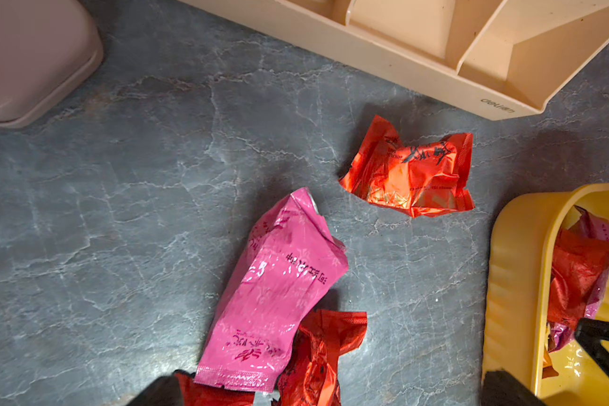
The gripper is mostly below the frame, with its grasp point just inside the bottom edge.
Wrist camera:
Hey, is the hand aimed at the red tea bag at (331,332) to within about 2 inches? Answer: No
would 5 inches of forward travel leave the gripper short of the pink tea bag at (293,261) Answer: No
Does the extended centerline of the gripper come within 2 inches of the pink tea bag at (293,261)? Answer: Yes
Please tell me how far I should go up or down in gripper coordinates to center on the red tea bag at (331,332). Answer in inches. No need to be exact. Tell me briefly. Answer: You'd move 3 inches down.
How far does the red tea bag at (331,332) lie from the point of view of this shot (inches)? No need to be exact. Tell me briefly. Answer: Maybe 8 inches.
